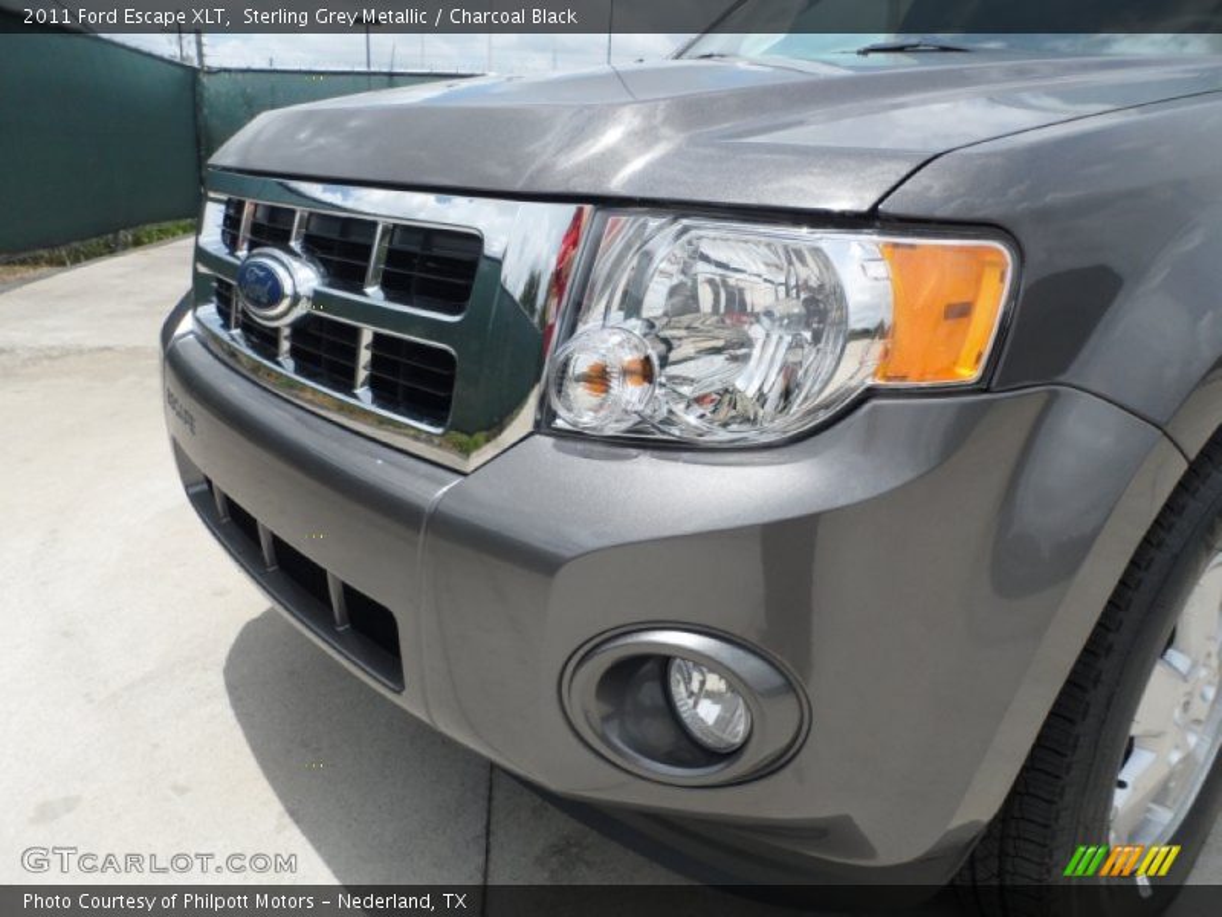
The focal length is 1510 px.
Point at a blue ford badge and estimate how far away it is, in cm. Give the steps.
Position in the image: (275, 286)
Endpoints: (237, 280), (312, 292)
Span in pixels = √((312 - 237)² + (292 - 280)²) = 76 px
Physical span ≈ 10.2 cm
Depth = focal length · physical span / span in pixels = 1510 · 10.2 / 76 = 202.7 cm
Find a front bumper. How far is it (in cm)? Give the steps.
Position in the image: (744, 550)
Endpoints: (202, 512), (1088, 627)
Span in pixels = √((1088 - 202)² + (627 - 512)²) = 893 px
Physical span ≈ 95.5 cm
Depth = focal length · physical span / span in pixels = 1510 · 95.5 / 893 = 161.5 cm
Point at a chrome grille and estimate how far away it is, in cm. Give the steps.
Position in the image: (393, 306)
Endpoints: (197, 257), (543, 346)
Span in pixels = √((543 - 197)² + (346 - 257)²) = 357 px
Physical span ≈ 44.0 cm
Depth = focal length · physical span / span in pixels = 1510 · 44.0 / 357 = 186.1 cm
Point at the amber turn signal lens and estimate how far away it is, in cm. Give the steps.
Position in the image: (943, 311)
Endpoints: (915, 384), (967, 245)
Span in pixels = √((967 - 915)² + (384 - 245)²) = 148 px
Physical span ≈ 15.6 cm
Depth = focal length · physical span / span in pixels = 1510 · 15.6 / 148 = 159.2 cm
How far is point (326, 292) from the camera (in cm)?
197.3
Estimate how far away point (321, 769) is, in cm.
239.2
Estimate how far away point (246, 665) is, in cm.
271.0
